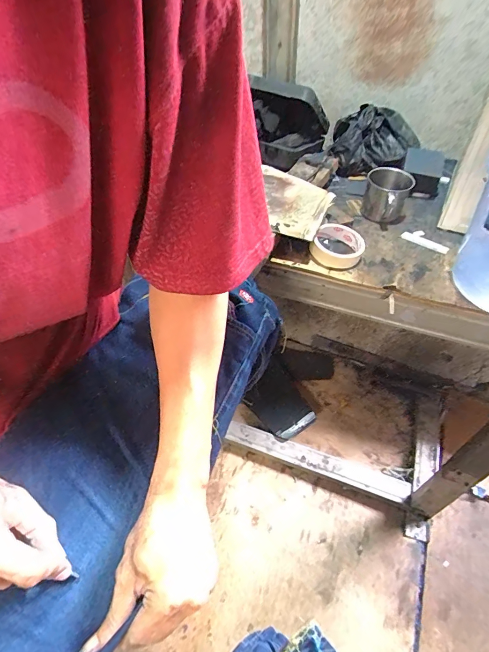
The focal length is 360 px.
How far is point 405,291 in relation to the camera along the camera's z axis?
1.821 feet

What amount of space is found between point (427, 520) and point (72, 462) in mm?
1100

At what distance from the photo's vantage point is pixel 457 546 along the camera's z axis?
3.445 ft

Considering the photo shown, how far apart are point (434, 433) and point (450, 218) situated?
0.829 m

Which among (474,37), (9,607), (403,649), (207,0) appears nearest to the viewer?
(207,0)

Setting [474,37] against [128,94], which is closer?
[128,94]

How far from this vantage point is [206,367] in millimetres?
356

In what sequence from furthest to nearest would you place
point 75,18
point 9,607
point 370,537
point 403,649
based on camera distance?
point 370,537 > point 403,649 > point 9,607 > point 75,18

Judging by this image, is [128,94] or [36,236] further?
[36,236]

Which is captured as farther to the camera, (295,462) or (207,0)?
(295,462)

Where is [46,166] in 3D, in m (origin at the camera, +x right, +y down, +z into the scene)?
(-0.115, -0.093, 0.209)

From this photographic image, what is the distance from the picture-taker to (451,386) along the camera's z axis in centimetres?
136.7

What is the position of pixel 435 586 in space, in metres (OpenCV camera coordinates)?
(0.549, 0.748, 1.038)

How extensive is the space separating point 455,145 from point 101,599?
106.6 centimetres

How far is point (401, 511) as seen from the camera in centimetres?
109.4

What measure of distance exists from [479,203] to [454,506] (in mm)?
976

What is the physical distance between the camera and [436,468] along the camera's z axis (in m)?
1.113

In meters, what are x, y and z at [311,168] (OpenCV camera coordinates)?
(0.138, -0.325, 0.744)

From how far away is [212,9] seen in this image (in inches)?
7.92

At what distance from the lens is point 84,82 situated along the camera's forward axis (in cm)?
19.2

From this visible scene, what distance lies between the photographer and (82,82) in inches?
7.53

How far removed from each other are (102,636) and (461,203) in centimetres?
74.8

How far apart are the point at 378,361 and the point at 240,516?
761 millimetres
